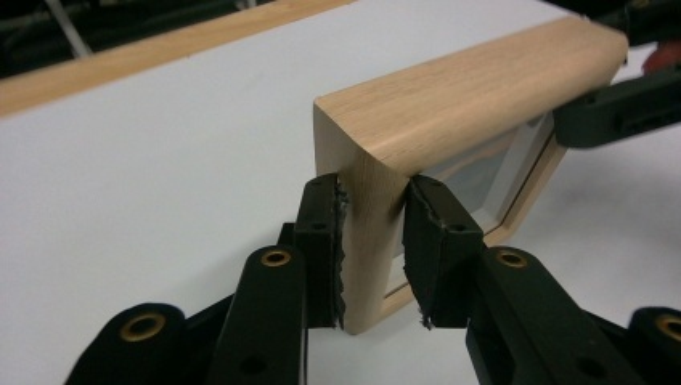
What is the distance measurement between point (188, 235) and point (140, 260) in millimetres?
29

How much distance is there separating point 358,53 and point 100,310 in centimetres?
29.6

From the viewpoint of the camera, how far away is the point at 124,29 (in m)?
1.615

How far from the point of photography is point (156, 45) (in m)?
0.380

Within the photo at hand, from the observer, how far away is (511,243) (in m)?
0.212

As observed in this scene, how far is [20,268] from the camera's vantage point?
0.624ft

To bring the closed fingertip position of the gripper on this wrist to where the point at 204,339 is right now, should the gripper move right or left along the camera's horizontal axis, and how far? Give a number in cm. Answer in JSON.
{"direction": "left", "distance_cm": 3.6}

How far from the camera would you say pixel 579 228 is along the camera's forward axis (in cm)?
22.1

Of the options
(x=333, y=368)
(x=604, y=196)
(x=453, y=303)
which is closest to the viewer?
(x=453, y=303)

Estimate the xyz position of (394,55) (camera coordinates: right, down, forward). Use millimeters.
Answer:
(53, -137, 346)

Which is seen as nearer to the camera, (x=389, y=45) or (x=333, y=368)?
(x=333, y=368)

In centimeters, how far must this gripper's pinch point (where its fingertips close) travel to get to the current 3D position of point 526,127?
7.2

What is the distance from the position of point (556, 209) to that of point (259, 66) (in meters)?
0.271

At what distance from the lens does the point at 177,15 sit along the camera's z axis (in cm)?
172.5

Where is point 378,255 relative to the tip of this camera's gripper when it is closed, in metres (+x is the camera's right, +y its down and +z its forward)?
(0.002, 0.019, 0.003)

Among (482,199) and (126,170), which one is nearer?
(482,199)

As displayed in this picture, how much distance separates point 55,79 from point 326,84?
0.864 ft

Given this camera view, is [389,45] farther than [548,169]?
Yes

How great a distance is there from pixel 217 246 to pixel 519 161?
0.548 ft

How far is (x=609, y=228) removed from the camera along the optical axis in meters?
0.222

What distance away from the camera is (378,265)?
0.120 metres

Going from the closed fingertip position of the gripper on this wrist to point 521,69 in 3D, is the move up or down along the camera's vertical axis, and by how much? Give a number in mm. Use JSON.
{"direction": "up", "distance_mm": 38}

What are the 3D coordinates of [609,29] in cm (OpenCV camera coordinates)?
(10.3, -6.3, 13.2)

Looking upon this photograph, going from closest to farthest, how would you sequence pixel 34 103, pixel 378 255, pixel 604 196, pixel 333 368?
pixel 378 255
pixel 333 368
pixel 604 196
pixel 34 103

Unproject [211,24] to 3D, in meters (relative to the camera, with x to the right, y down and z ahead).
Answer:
(-0.154, -0.200, 0.413)

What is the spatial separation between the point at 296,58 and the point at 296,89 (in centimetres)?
5.0

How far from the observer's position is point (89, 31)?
1.581m
